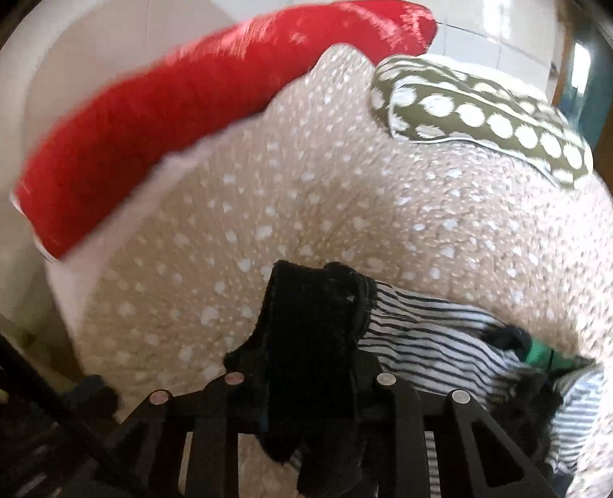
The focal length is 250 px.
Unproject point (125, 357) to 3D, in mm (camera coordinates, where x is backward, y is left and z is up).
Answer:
(-169, 166, -95)

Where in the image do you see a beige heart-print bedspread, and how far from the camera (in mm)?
[332,197], 260 mm

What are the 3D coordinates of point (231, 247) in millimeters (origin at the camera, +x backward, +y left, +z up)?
(-235, 72, 2)

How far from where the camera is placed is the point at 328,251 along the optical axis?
0.22 metres

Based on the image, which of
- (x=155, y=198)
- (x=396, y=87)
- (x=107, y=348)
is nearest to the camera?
(x=107, y=348)

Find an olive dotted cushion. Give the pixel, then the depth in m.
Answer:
(483, 115), 0.241 m

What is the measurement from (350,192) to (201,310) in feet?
0.62

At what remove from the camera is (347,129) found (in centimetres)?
36.1

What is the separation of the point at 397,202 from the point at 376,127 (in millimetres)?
183

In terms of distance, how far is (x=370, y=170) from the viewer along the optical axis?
286 mm

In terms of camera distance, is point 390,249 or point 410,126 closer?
point 390,249

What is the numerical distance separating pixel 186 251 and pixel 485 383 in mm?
289

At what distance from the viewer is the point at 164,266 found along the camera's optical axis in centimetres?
22.8

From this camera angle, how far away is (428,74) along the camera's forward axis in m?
0.25

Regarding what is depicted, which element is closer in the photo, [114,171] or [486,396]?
[486,396]

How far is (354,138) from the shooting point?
13.36 inches

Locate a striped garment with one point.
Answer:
[426,331]

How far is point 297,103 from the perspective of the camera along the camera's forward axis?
406 millimetres

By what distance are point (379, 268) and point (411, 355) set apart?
0.260ft

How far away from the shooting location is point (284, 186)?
27.8cm
